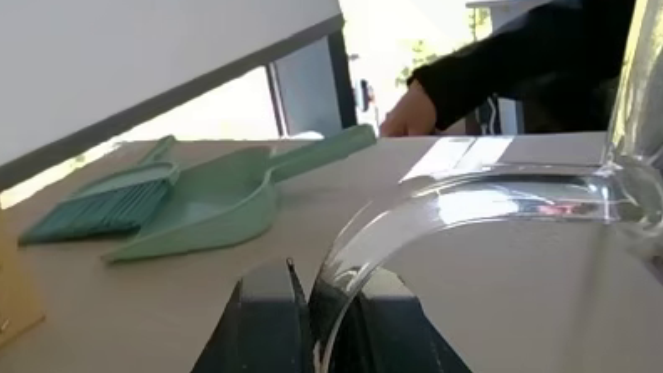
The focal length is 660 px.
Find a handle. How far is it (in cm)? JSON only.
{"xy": [287, 164], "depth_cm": 47.8}
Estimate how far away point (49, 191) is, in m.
0.62
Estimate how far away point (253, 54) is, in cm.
116.7
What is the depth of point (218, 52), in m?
1.09
